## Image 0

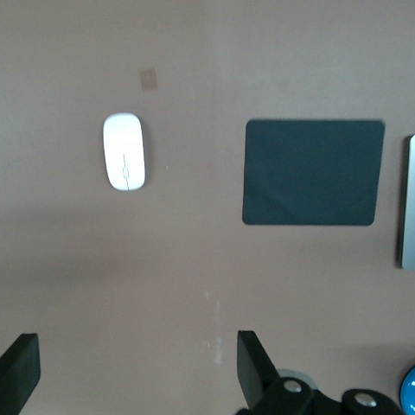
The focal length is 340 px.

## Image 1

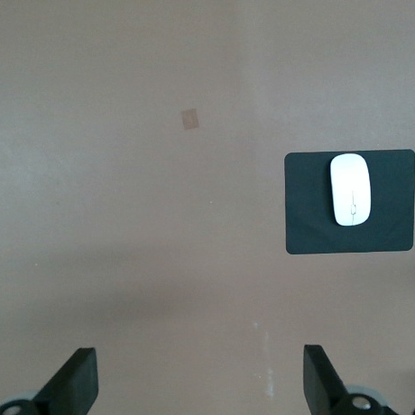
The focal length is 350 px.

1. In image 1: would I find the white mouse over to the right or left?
Right
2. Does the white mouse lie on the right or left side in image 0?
Left
